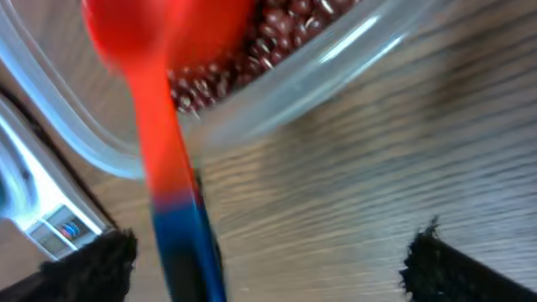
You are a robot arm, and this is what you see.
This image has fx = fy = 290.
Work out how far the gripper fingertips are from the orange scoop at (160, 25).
Roughly 7.6 centimetres.
